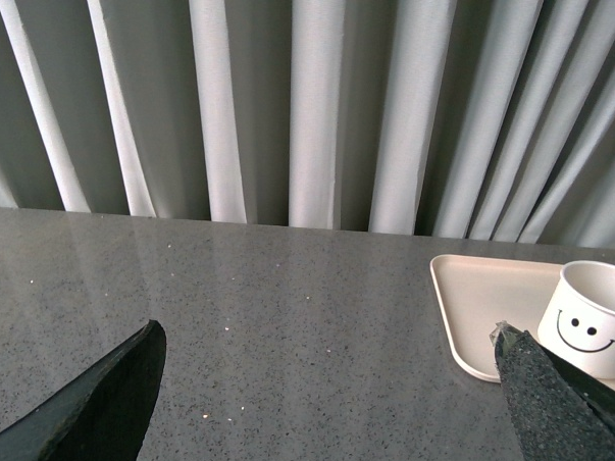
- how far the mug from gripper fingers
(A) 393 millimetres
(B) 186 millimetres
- (A)
